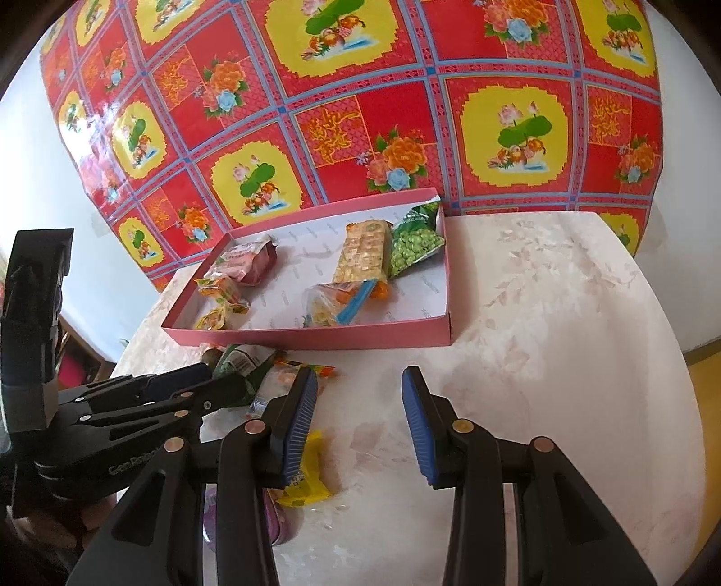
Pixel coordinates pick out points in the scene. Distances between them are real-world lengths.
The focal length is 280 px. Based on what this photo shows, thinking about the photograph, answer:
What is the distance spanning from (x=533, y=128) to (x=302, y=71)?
22.6 cm

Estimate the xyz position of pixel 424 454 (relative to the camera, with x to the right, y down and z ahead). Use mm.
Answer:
(19, 46, 74)

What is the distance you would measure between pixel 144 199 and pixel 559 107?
543mm

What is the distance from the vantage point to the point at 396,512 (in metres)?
0.11

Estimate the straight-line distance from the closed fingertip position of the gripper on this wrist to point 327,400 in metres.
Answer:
0.06

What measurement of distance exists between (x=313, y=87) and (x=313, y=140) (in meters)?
0.06

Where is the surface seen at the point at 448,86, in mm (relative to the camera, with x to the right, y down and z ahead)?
(78, -193, 183)

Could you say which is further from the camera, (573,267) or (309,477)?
(573,267)

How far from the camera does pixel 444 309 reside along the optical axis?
0.20 meters

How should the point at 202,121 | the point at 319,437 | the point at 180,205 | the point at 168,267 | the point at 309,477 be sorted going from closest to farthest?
1. the point at 309,477
2. the point at 319,437
3. the point at 202,121
4. the point at 180,205
5. the point at 168,267

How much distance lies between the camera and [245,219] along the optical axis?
33.2 cm

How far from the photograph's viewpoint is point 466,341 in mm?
173

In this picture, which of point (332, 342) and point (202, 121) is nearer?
point (332, 342)

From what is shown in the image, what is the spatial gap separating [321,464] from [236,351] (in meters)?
0.10

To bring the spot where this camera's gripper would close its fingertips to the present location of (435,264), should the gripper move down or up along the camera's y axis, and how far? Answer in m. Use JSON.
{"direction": "up", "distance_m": 0.069}

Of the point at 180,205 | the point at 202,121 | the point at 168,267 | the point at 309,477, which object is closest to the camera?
the point at 309,477

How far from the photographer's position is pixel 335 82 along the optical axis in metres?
0.20

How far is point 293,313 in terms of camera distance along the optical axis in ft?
0.79

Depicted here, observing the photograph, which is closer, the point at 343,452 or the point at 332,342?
the point at 343,452

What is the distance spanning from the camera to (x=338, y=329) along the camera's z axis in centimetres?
17.4

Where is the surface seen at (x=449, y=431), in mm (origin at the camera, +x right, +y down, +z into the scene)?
(27, 39, 75)

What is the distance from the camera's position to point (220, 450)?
0.06 meters

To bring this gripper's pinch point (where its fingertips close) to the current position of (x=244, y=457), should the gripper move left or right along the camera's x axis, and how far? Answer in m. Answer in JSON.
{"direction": "left", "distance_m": 0.032}

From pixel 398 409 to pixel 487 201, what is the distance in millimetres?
235

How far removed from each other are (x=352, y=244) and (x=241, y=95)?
0.20m

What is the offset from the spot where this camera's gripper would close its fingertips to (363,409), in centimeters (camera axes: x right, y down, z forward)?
(0.0, 2.9, 3.2)

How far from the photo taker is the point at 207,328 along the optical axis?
0.770ft
